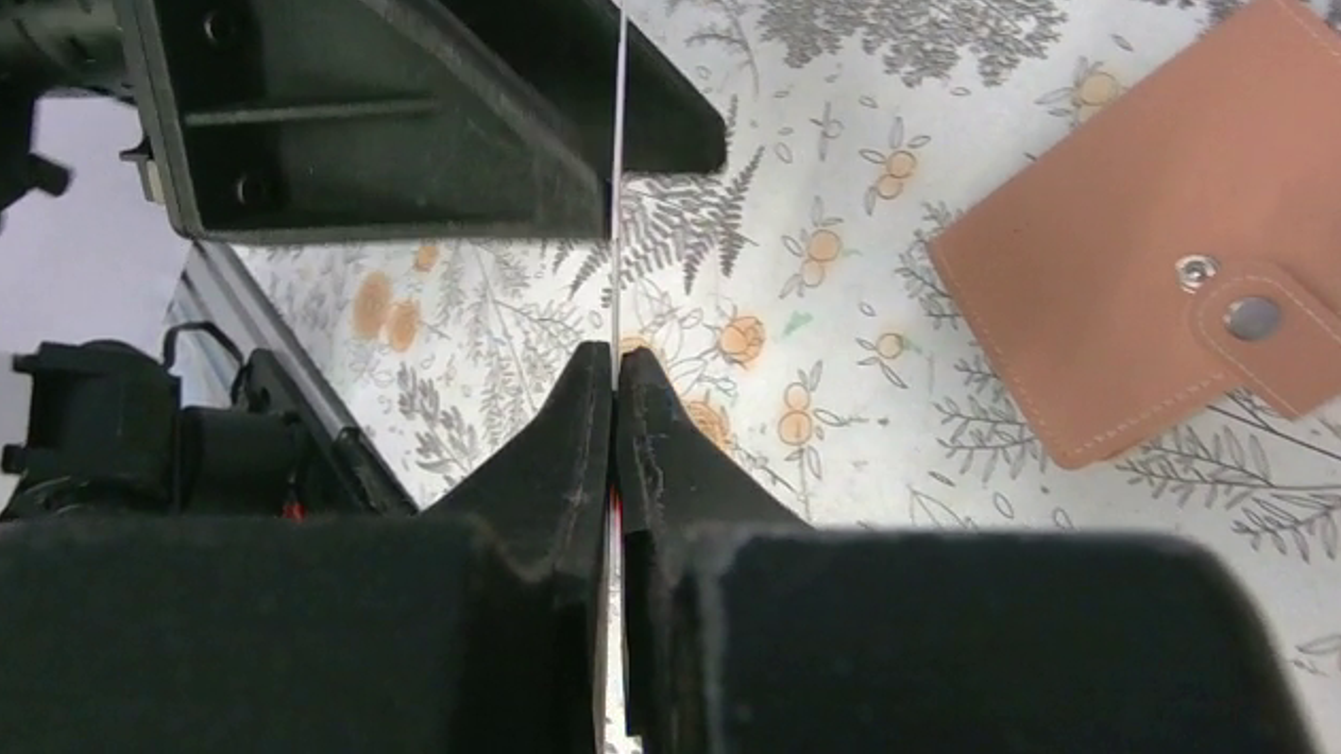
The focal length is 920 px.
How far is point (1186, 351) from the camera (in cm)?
21.0
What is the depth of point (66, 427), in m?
0.420
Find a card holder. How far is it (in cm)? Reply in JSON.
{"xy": [1293, 202], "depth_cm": 20.1}
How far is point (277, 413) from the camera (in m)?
0.539
